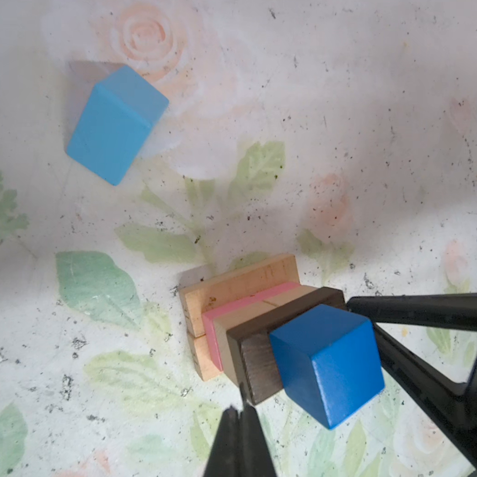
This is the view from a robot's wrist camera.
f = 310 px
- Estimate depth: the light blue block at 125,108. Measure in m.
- About 0.140 m from the camera.
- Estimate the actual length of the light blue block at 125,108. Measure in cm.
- Somewhere around 5.3 cm.
